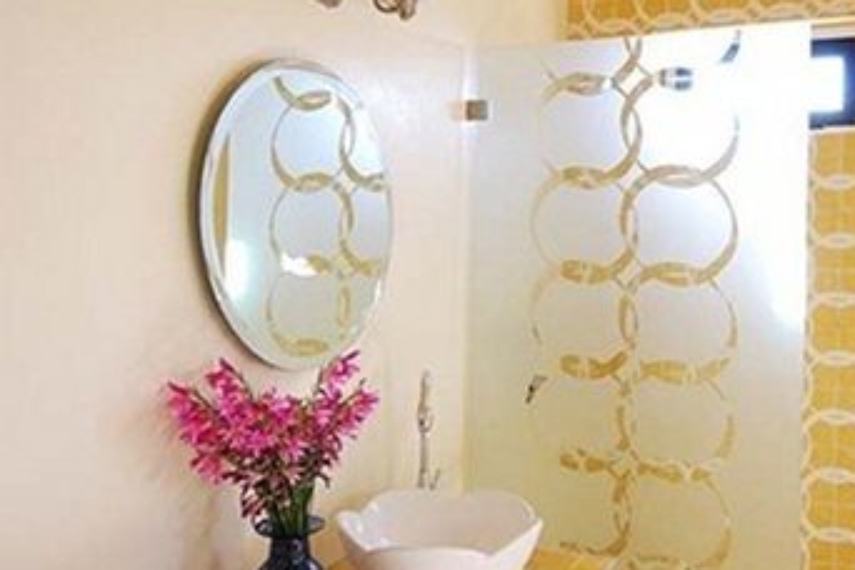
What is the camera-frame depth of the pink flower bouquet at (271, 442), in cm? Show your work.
Edge pixels: (164, 402), (378, 402)
Real size across the view ≈ 32.9 cm
Apparent size = 378 - 164 = 214 px
Focal length ≈ 800 px
Depth = focal length · real size / apparent size = 800 · 32.9 / 214 = 123.0 cm
